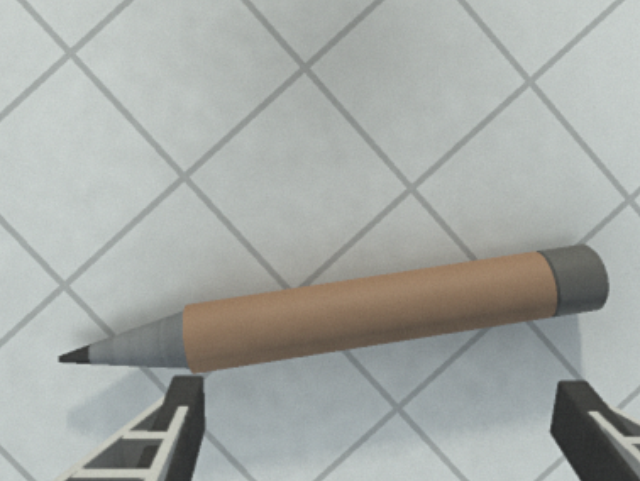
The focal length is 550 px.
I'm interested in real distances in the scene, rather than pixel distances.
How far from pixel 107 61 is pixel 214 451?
0.110 m

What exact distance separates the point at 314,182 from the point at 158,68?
51mm

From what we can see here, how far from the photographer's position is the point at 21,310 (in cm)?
14.9

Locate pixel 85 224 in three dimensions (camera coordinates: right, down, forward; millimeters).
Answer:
(-63, -4, 147)

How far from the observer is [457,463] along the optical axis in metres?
0.162

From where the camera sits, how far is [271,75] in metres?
0.145

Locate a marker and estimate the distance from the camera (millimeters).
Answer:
(361,312), 137 millimeters

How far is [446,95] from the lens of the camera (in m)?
0.149

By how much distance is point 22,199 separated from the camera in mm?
145

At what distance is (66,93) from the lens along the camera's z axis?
5.62 inches

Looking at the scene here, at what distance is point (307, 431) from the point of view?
158mm

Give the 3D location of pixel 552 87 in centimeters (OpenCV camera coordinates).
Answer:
(6.4, -4.2, 15.0)

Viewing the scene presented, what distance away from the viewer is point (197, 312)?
13.8 centimetres
